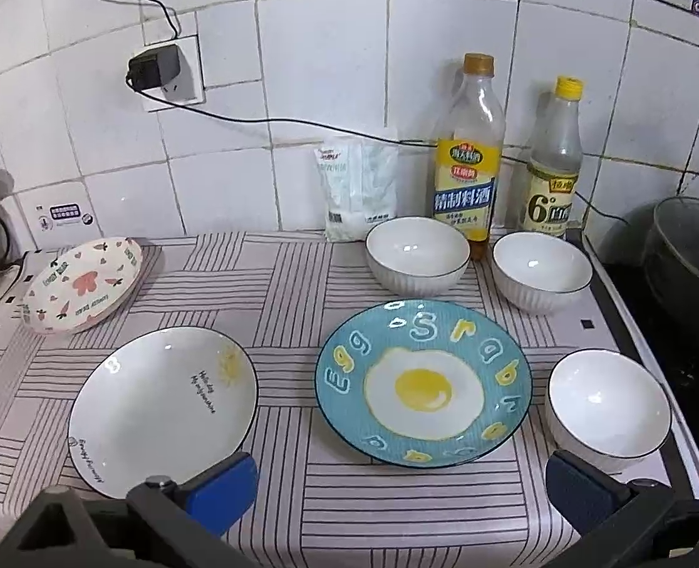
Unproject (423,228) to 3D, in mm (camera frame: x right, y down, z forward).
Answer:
(89, -70, 568)

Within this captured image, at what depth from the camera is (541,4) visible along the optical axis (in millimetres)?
458

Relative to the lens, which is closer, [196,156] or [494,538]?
[494,538]

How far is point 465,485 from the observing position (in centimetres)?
35.8

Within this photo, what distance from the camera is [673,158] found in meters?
0.56

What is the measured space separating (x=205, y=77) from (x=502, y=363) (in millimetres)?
494

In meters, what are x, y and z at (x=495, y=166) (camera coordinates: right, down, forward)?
(0.167, -0.142, 0.519)

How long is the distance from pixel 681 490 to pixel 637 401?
105mm

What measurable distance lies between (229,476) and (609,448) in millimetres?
379

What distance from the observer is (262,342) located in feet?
1.64

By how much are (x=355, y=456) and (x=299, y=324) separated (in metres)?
0.18

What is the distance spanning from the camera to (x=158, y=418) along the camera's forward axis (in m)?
0.42

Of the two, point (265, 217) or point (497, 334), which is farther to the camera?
point (265, 217)

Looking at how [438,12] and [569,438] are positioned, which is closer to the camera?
[569,438]

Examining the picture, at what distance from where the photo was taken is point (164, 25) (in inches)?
19.24

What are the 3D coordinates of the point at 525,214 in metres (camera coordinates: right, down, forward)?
(0.224, -0.094, 0.567)

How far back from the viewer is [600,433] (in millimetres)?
379

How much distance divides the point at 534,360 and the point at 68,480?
1.650 feet

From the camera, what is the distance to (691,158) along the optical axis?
0.56 metres

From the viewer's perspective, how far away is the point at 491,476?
362mm

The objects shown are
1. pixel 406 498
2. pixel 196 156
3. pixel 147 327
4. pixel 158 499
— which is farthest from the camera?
pixel 196 156

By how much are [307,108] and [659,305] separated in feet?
1.69

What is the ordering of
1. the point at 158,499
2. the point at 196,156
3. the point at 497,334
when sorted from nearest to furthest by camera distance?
1. the point at 158,499
2. the point at 497,334
3. the point at 196,156
